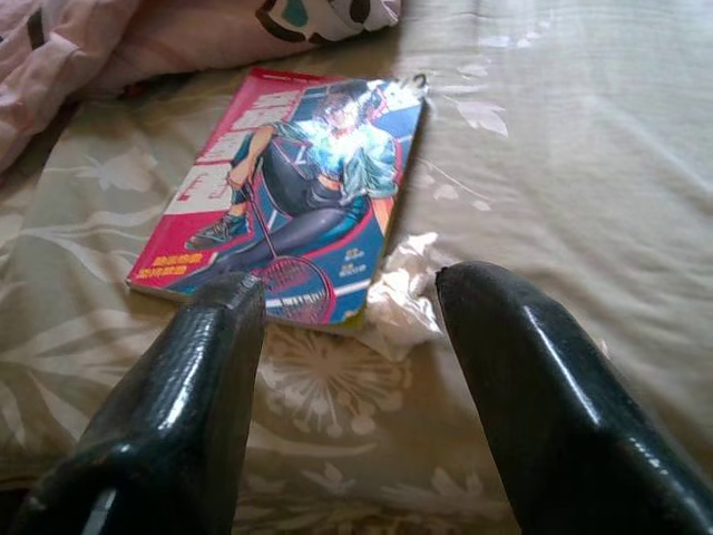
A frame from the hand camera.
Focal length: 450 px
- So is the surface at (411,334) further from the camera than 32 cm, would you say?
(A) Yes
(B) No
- B
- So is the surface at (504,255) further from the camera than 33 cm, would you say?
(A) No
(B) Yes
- A
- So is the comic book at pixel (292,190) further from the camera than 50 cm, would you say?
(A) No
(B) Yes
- A
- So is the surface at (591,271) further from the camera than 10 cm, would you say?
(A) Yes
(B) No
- A
